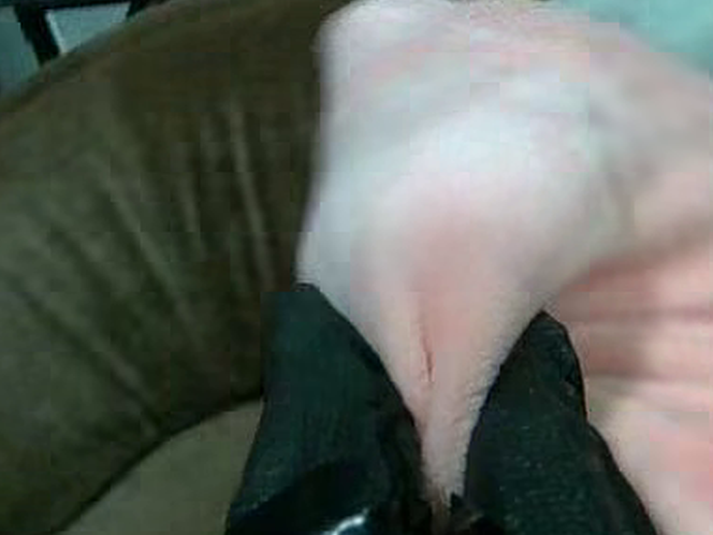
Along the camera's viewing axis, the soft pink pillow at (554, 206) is 8 cm out.
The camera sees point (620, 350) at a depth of 10 cm.
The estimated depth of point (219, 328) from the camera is 71 cm.
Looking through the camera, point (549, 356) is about 7 cm away.
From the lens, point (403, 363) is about 7 cm away.
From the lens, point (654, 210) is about 10 cm away.
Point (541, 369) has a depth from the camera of 7 cm.
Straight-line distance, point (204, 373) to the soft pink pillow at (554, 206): 67 cm.
